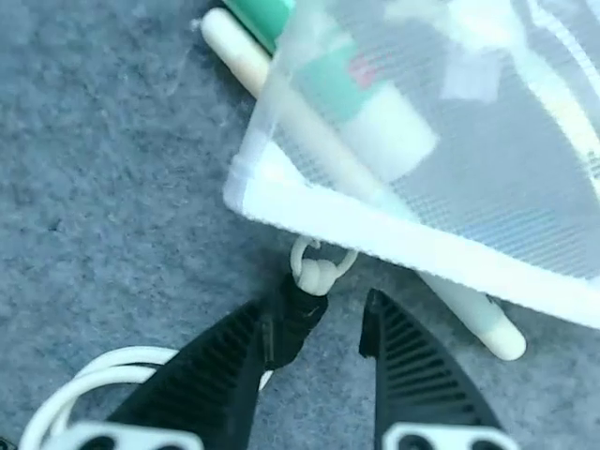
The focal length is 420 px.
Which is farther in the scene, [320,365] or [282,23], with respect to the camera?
[320,365]

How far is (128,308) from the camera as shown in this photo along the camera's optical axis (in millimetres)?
146

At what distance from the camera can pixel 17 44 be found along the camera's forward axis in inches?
5.08

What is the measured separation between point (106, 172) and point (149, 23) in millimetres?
47

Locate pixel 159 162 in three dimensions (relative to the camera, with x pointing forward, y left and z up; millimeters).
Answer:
(134, 48, 20)

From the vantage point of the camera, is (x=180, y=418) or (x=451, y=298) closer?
(x=180, y=418)

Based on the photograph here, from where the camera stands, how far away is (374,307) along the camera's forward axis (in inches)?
4.64

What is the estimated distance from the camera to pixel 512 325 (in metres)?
0.138

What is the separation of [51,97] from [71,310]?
0.233 ft

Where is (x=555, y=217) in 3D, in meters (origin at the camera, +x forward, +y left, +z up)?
(0.130, -0.075, 0.003)

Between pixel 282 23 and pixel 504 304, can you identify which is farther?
pixel 504 304

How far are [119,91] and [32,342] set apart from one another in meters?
0.094

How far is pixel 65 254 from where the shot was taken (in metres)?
0.142

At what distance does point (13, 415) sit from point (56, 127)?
110 millimetres

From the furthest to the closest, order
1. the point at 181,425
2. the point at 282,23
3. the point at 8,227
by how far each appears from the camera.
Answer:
the point at 8,227
the point at 282,23
the point at 181,425

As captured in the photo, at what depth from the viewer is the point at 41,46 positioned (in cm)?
12.9

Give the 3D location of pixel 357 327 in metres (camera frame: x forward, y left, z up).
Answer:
(0.148, -0.016, -0.036)

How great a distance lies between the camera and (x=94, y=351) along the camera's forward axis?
0.492 ft

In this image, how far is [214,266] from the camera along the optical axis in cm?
14.1

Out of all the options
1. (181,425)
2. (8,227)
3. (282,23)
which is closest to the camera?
(181,425)

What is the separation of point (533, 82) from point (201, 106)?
0.098 m

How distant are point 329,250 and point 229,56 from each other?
0.068 meters

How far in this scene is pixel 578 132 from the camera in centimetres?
12.4
